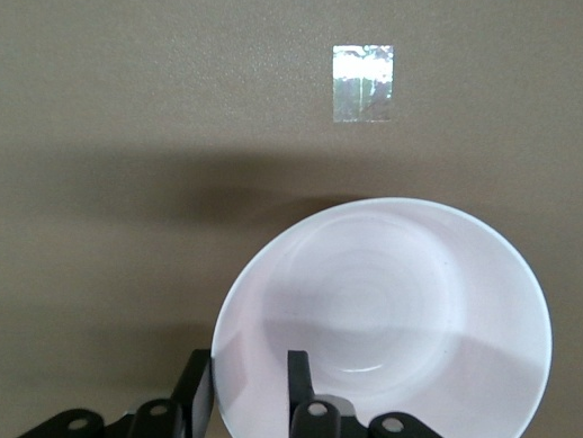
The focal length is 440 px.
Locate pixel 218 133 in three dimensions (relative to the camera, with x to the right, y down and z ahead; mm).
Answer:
(-30, -35, 178)

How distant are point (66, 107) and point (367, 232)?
0.443 ft

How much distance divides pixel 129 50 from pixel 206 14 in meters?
0.034

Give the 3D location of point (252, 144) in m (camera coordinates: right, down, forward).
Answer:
(-0.016, -0.031, 0.180)

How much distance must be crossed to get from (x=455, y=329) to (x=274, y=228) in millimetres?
91

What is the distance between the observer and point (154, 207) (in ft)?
0.605

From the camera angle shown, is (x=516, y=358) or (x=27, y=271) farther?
(x=27, y=271)

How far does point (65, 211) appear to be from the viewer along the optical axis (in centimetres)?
18.2

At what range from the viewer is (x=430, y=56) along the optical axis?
176 millimetres

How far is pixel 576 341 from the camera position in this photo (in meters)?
0.207

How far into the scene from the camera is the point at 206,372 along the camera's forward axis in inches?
5.77

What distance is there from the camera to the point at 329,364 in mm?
203

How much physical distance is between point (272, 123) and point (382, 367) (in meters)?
0.121

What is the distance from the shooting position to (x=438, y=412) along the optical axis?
184 millimetres

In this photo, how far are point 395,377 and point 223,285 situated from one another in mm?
90

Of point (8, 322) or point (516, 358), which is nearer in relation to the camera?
point (516, 358)

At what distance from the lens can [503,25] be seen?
175 millimetres

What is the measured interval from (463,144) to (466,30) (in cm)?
4.5

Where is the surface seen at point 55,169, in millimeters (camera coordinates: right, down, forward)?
(-99, -21, 178)

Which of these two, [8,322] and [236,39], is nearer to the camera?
[236,39]

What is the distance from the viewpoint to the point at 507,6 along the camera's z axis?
0.174 meters
